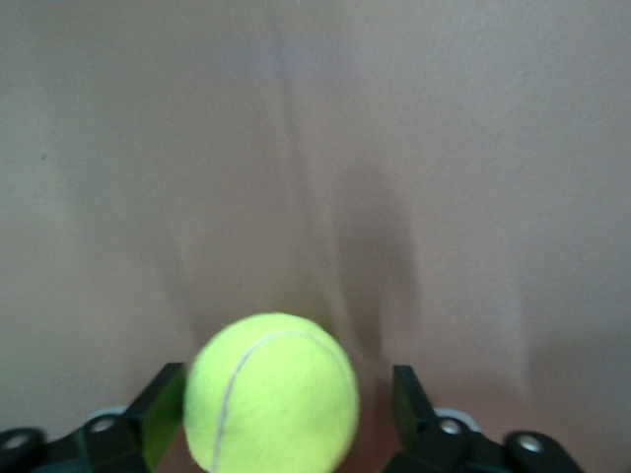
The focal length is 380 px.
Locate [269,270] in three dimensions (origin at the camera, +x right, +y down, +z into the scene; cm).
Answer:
(-2.2, 1.5, 17.2)

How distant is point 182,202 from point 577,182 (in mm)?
166

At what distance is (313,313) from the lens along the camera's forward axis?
0.563 feet

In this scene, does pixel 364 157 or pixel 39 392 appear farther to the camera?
pixel 39 392

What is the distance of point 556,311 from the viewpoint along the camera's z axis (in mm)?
155

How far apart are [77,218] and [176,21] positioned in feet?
0.340

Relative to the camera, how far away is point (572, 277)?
15.3cm

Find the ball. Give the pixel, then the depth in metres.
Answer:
(270, 391), 0.126 metres

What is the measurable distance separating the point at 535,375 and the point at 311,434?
100 mm

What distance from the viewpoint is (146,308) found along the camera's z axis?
184 mm

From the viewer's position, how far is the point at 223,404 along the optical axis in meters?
0.126

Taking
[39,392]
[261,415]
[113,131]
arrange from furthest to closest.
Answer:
[39,392] → [113,131] → [261,415]

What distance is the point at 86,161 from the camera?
0.180 meters

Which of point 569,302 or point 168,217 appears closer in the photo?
point 569,302

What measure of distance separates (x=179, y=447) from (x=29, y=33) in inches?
8.24

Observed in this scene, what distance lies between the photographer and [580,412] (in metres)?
0.158

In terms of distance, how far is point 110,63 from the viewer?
173mm

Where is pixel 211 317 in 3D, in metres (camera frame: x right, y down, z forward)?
(-0.050, 0.038, 0.179)
